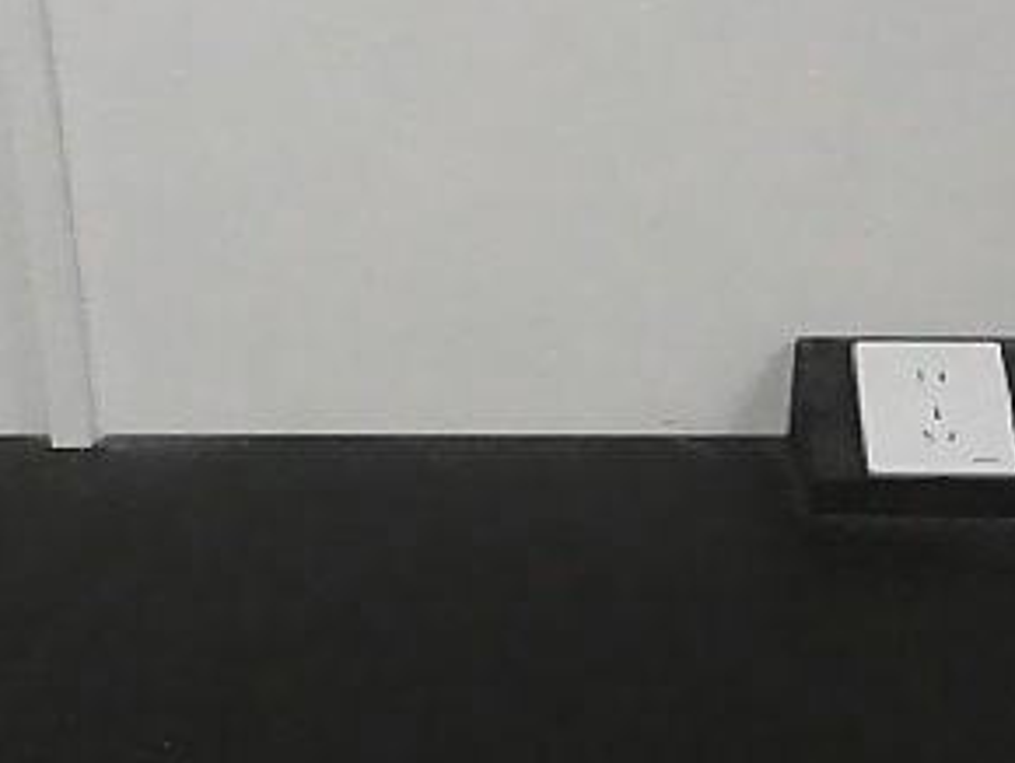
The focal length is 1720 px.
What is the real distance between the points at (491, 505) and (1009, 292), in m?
0.327
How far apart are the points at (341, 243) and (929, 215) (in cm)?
34.0
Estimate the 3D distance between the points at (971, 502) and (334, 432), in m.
0.379
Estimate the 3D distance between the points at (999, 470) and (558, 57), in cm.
33.6
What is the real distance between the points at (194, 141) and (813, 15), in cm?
35.2
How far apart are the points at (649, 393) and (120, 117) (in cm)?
34.8
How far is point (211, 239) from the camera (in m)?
1.000
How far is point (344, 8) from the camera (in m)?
0.944
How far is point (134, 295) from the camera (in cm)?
101.3
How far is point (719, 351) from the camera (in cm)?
102.8
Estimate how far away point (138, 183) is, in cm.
98.3
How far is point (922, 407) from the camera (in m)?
0.973
